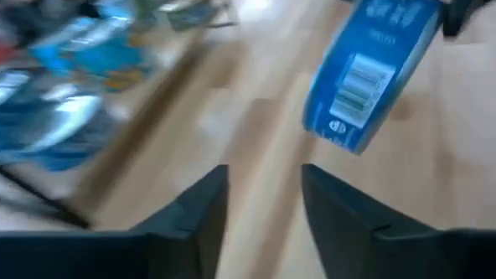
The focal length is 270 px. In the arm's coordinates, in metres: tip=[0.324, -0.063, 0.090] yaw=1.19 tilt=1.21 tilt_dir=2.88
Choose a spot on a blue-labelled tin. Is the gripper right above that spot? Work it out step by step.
Blue-labelled tin: at (377, 51)
Spot straight below the gripper: (306, 273)
Gap right in the picture: about 0.053 m
Gap up in the picture: about 0.032 m
Picture right, in the arm's axes = (cos(yaw), sin(yaw)) = (cos(1.19), sin(1.19)) = (0.372, 0.928)
Picture up, in the arm's axes = (-sin(yaw), cos(yaw)) = (-0.928, 0.372)
Move = gap right * picture right + gap up * picture up = 0.053 * (0.372, 0.928) + 0.032 * (-0.928, 0.372) = (-0.010, 0.061) m
Target = tip + move = (0.324, -0.063) + (-0.010, 0.061) = (0.314, -0.002) m
Distance to move = sqrt((-0.010)^2 + 0.061^2) = 0.062 m
Lined up (within 0.02 m)? 0.062 >= 0.02, so no
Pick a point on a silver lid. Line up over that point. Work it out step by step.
Silver lid: at (64, 116)
Spot straight below the gripper: (306, 273)
Gap right in the picture: about -0.201 m
Gap up in the picture: about 0.135 m
Picture right, in the arm's axes = (cos(yaw), sin(yaw)) = (cos(1.19), sin(1.19)) = (0.372, 0.928)
Picture up, in the arm's axes = (-sin(yaw), cos(yaw)) = (-0.928, 0.372)
Move = gap right * picture right + gap up * picture up = -0.201 * (0.372, 0.928) + 0.135 * (-0.928, 0.372) = (-0.200, -0.136) m
Target = tip + move = (0.324, -0.063) + (-0.200, -0.136) = (0.124, -0.199) m
Distance to move = sqrt((-0.200)^2 + (-0.136)^2) = 0.242 m
Lined up before the move (within 0.02 m)? 0.242 >= 0.02, so no
